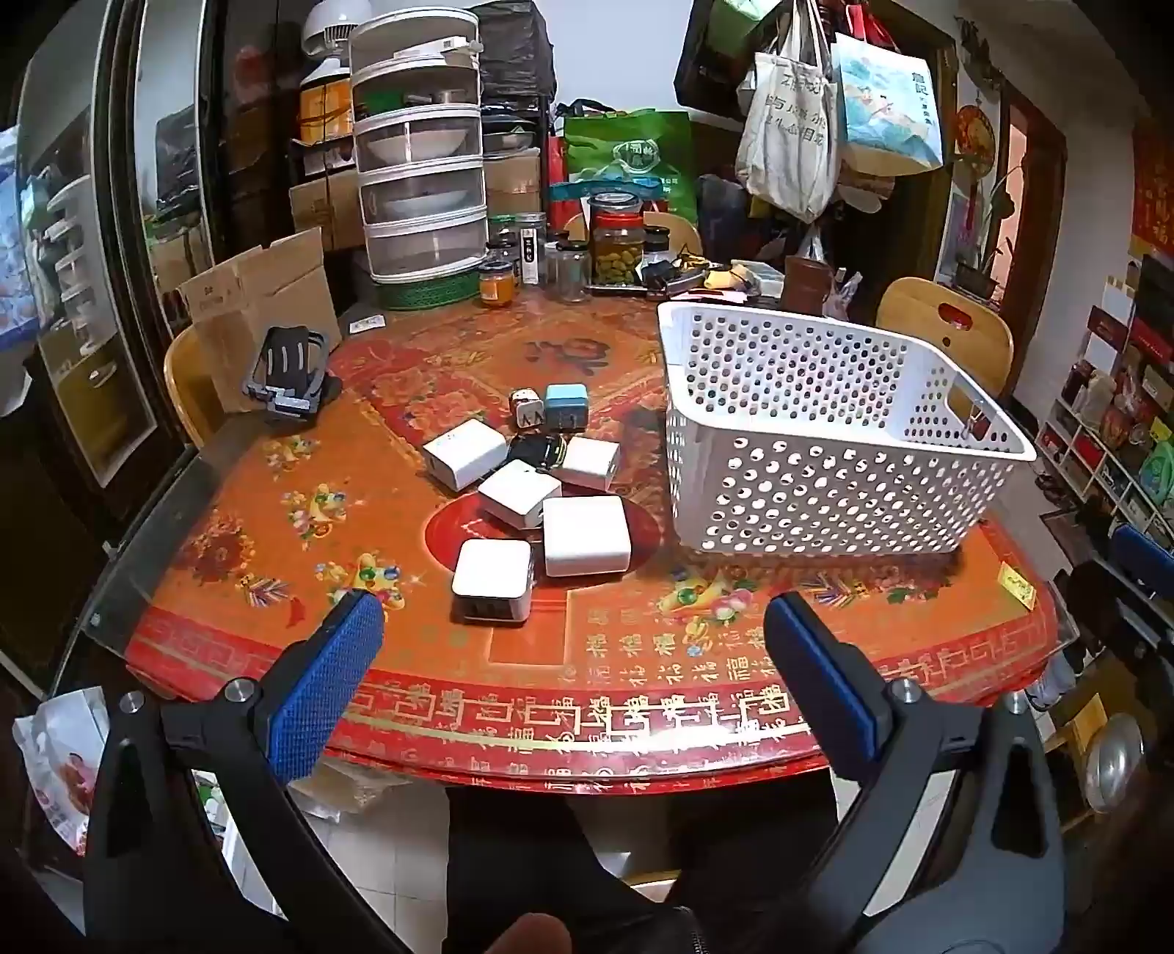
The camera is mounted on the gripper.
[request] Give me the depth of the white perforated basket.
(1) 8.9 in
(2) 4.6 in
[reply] 1
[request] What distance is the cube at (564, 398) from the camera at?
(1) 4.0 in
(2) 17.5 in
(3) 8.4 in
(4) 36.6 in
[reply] 2
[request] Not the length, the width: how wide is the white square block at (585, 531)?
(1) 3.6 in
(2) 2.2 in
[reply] 2
